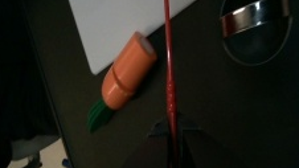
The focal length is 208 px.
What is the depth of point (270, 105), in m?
0.199
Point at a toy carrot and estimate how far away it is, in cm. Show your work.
Location: (127, 73)
Edge pixels: (106, 76), (133, 94)
Span in the image = √((133 - 106)² + (94 - 76)²) = 32 px
True span ≈ 3.7 cm
Depth = focal length × true span / span in the image = 208 × 3.7 / 32 = 24.1 cm
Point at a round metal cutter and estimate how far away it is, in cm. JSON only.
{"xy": [257, 19], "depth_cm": 13.4}
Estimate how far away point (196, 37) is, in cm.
22.0
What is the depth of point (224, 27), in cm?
15.6
